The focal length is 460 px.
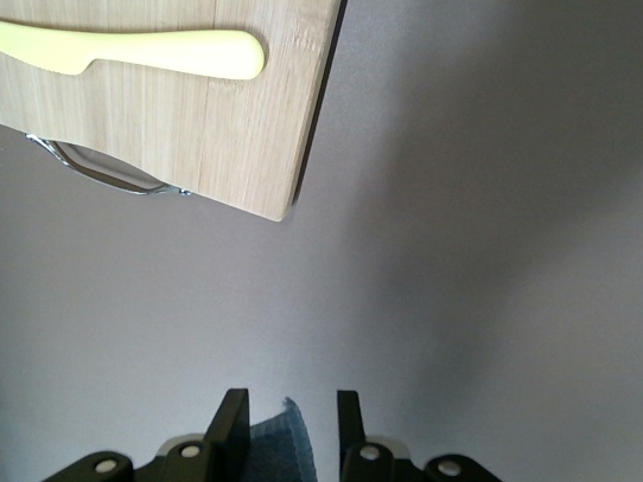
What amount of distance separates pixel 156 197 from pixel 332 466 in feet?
0.94

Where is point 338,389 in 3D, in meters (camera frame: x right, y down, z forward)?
(0.014, 0.118, 0.362)

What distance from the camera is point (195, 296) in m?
0.34

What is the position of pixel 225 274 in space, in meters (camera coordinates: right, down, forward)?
(-0.067, 0.024, 0.323)

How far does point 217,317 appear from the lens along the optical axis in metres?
0.35

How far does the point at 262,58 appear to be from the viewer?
218mm

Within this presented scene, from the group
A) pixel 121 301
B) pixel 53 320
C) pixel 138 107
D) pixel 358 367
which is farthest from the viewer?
pixel 53 320

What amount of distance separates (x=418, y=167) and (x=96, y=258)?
0.821ft

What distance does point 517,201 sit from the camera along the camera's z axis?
0.794 feet

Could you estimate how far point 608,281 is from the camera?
0.25 m

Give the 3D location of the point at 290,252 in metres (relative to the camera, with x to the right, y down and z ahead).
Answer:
(-0.020, 0.008, 0.298)

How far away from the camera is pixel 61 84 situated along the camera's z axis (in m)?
0.26

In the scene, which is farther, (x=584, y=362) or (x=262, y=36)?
(x=584, y=362)

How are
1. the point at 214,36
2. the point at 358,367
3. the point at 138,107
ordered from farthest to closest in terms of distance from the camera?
the point at 358,367 > the point at 138,107 > the point at 214,36

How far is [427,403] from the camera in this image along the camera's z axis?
0.34m

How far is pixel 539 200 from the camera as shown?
239 mm

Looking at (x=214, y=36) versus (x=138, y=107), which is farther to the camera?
(x=138, y=107)

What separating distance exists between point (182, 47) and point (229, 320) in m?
0.20

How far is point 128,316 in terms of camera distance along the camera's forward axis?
0.38 metres

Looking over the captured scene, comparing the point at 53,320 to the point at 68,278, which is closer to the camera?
the point at 68,278

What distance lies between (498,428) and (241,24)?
0.32 meters

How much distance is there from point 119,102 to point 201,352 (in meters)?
0.21

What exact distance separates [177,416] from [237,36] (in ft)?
1.19
